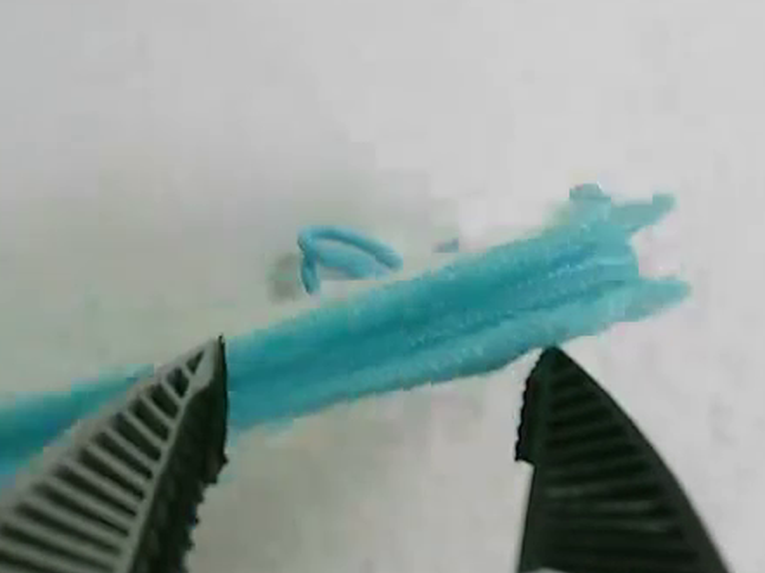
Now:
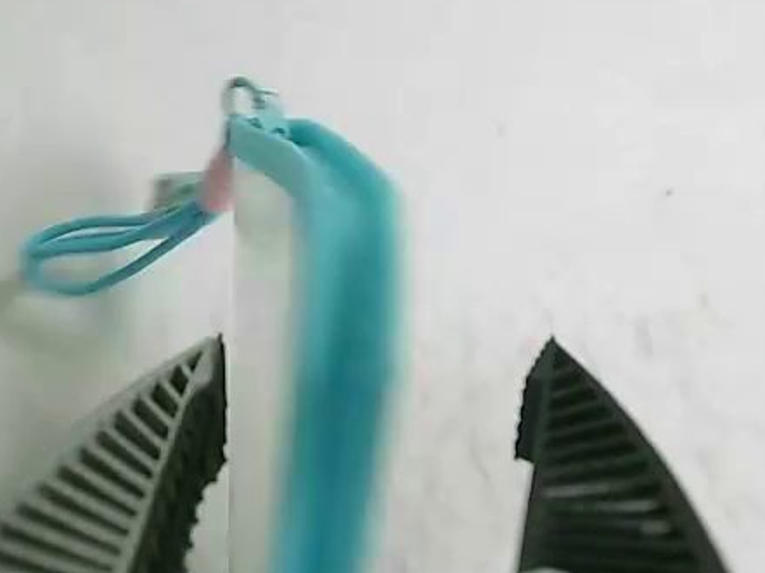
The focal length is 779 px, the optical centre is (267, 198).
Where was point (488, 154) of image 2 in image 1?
[467, 74]
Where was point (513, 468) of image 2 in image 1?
[495, 438]
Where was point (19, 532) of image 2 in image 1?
on the gripper
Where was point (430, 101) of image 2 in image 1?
[398, 12]
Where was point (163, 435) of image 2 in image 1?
on the gripper
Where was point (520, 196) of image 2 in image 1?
[503, 122]
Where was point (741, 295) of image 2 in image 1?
[753, 224]
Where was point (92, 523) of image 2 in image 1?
on the gripper
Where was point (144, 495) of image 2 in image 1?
on the gripper
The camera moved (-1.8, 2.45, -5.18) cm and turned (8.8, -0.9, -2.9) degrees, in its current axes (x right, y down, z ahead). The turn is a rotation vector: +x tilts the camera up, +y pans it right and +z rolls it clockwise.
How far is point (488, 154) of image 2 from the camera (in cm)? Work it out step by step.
Match in image 1: (467, 74)
Lens distortion: small
Without the rotation = (467, 74) rotated by (-8.8, 0.9, 2.9) degrees = (481, 205)
Disparity in y = 205 − 154 = 51 px
Pixels from centre = 205 − 198 = 7 px
Depth = (focal length × move down − pixels from centre × move ahead) / disparity = (779 × 2.45 − 7 × (-5.18)) / 51 = (1908.55 − (-36.26)) / 51 = 1944.81 / 51 = 38.1 cm
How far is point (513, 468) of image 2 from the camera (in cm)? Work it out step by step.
Match in image 1: (495, 438)
Lens distortion: small
Without the rotation = (495, 438) rotated by (-8.8, 0.9, 2.9) degrees = (507, 591)
Disparity in y = 591 − 468 = 123 px
Pixels from centre = 591 − 198 = 393 px
Depth = (focal length × move down − pixels from centre × move ahead) / disparity = (779 × 2.45 − 393 × (-5.18)) / 123 = (1908.55 − (-2035.74)) / 123 = 3944.29 / 123 = 32.1 cm
